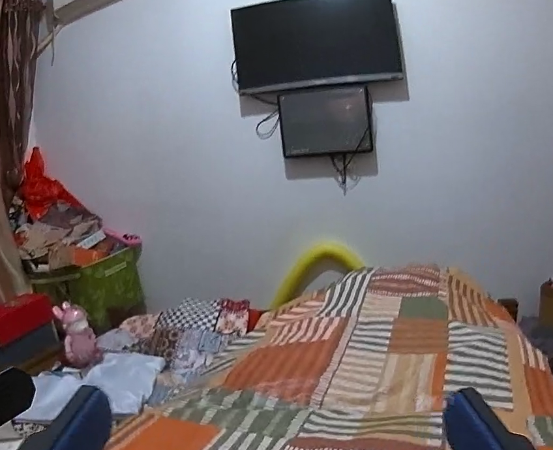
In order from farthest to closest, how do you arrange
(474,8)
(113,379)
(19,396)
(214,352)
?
(474,8)
(214,352)
(113,379)
(19,396)

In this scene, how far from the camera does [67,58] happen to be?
2.022 meters

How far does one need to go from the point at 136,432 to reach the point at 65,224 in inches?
71.66

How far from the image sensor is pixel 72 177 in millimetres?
2127

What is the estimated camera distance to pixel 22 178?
2.011 meters

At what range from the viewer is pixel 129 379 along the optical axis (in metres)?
0.965

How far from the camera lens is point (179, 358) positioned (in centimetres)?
119.6

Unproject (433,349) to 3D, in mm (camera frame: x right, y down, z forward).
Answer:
(294, 223, 682)

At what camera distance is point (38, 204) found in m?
2.006

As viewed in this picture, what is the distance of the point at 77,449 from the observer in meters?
0.080

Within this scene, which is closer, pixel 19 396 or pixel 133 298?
pixel 19 396

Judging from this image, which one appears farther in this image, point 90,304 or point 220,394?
point 90,304

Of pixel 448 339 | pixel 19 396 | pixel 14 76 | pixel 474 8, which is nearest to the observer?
pixel 19 396

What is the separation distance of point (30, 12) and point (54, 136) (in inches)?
34.23

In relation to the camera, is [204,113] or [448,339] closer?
[448,339]

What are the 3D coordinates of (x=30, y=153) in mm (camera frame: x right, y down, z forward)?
(-1491, -484, 2117)

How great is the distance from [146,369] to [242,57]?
137.1 centimetres

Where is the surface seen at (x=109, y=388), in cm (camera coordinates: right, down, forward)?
(-43.0, 40.3, 90.3)

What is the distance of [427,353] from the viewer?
0.676 meters

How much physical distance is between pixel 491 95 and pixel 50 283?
2.182 meters

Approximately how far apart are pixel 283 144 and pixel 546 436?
1532mm

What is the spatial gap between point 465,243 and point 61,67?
93.96 inches

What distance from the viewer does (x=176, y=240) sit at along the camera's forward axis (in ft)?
6.649
